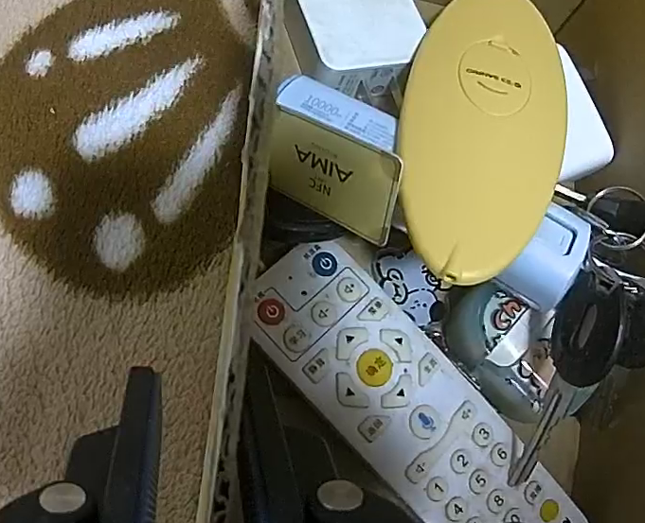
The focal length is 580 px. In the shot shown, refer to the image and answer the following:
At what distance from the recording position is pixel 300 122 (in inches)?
6.73

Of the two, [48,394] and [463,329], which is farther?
[463,329]

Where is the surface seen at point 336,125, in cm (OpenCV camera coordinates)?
(0.5, -4.1, 17.5)

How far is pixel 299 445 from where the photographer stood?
0.313 ft

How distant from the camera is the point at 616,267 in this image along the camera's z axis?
160 millimetres

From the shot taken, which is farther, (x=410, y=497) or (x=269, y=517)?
(x=410, y=497)

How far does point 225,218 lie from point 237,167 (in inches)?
0.74

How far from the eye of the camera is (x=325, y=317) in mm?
175

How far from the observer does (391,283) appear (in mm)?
201

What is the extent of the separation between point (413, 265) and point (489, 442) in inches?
2.63

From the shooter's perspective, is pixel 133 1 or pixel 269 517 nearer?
pixel 269 517

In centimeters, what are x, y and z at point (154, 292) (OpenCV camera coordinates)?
(-5.3, 1.0, 18.2)

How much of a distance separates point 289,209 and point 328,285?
0.026 m

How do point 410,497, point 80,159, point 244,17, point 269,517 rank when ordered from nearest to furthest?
point 269,517
point 410,497
point 80,159
point 244,17

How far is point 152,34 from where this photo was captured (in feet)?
0.669

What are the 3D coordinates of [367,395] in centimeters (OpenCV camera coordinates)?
(1.4, 3.9, 17.0)

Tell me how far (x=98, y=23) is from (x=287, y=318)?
0.136m

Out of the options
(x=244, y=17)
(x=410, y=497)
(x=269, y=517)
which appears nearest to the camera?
(x=269, y=517)

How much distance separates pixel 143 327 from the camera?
17.8 centimetres

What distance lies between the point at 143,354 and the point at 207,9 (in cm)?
13.3

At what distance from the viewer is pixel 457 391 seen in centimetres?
17.9

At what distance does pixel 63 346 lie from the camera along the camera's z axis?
0.171m

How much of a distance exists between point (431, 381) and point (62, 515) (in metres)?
0.128
